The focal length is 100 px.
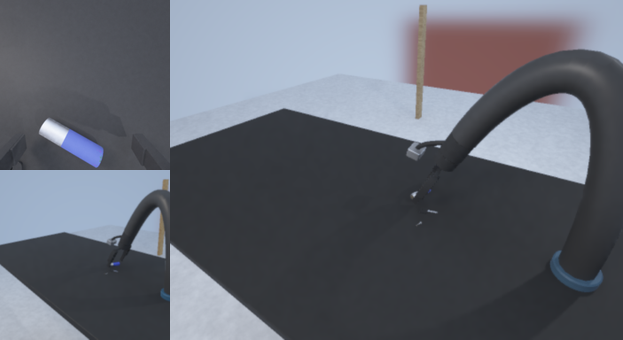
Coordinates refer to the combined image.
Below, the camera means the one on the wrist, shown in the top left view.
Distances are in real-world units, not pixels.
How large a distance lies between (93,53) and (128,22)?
81 mm

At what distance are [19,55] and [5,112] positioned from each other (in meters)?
0.08

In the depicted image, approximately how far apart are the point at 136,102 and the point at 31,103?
0.13 metres

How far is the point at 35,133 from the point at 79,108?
56 mm

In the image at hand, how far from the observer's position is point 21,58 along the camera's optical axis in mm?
136

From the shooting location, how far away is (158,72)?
0.461ft

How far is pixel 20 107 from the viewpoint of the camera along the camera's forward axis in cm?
11.9

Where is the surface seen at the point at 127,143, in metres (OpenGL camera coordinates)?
(0.048, -0.066, -0.114)

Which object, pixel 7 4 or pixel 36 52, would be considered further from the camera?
pixel 7 4

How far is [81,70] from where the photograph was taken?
0.445 ft

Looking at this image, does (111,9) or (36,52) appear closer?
(36,52)

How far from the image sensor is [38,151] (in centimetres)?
10.7

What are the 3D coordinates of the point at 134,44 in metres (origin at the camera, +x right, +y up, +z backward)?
(0.073, 0.060, -0.151)

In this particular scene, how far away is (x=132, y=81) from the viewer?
0.444 ft

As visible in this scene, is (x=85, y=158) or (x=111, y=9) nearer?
(x=85, y=158)

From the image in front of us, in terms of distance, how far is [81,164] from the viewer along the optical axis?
0.349 feet

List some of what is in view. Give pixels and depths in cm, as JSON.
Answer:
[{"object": "battery", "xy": [72, 142], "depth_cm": 9.5}]

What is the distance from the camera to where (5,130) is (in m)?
0.11
